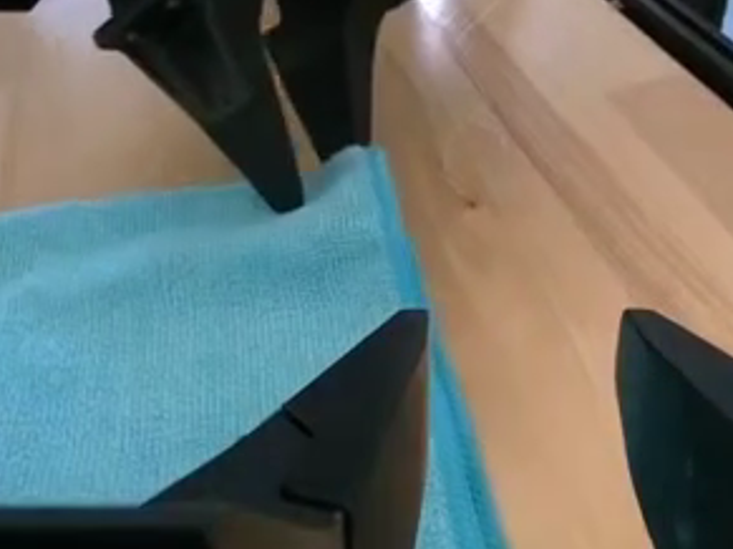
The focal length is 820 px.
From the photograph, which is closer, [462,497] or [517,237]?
[462,497]

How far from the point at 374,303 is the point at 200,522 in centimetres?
21.3

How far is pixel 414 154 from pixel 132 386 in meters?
0.13

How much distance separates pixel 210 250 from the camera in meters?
0.27

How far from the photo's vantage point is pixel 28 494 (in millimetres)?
212

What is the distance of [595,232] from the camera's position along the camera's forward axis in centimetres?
26.5

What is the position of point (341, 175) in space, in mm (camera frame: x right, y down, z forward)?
(-8, -36, 293)

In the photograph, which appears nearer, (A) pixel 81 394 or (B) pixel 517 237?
(A) pixel 81 394

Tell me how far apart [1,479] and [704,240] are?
21.5cm

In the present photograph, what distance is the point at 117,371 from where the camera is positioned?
23.9 cm

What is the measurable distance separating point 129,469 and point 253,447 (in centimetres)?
15.6

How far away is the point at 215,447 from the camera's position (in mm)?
217

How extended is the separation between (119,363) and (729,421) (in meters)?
0.20

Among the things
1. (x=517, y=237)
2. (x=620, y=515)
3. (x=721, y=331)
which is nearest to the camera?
(x=620, y=515)

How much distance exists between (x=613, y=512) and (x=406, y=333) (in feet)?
0.40

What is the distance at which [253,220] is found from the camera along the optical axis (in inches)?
11.10

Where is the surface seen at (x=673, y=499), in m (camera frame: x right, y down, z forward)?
(0.032, 0.023, 0.083)

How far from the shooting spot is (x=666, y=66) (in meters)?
0.34

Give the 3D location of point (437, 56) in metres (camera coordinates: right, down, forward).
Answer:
(0.032, -0.098, 0.359)

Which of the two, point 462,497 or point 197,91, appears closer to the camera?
point 462,497

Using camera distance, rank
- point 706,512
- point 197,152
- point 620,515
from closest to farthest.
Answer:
point 706,512
point 620,515
point 197,152

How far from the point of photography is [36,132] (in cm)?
33.5

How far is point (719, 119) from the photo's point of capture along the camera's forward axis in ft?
1.01
